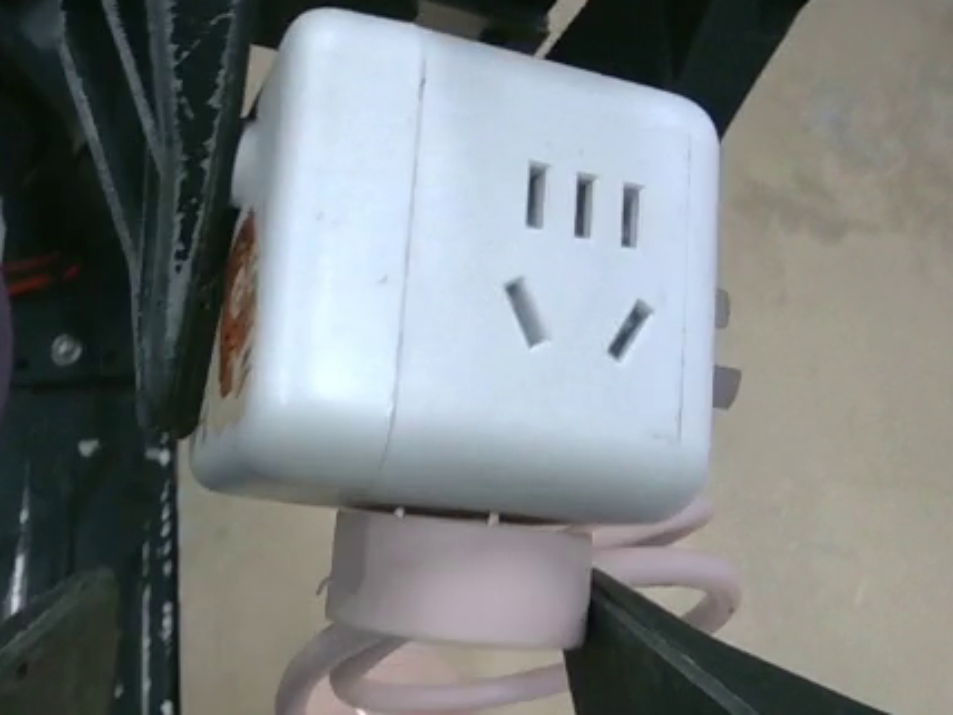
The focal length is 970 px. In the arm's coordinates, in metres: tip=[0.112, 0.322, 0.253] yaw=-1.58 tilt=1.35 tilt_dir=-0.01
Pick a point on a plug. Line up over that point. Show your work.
Plug: pixel (462, 368)
Going straight down, the gripper lands at: (339, 564)
Offset right in the image ~ 0.015 m
Offset up in the image ~ 0.004 m
Image right, in the arm's axes = (cos(yaw), sin(yaw)) = (cos(-1.58), sin(-1.58)) = (-0.009, -1.000)
Image up, in the arm's axes = (-sin(yaw), cos(yaw)) = (1.000, -0.009)
Move = offset right * image right + offset up * image up = 0.015 * (-0.009, -1.000) + 0.004 * (1.000, -0.009) = (0.004, -0.015) m
New position = tip + move = (0.112, 0.322) + (0.004, -0.015) = (0.116, 0.307) m
Length of the move = sqrt(0.004**2 + (-0.015)**2) = 0.016 m
Lined up before the move (within 0.02 m)? 0.016 < 0.02, so yes
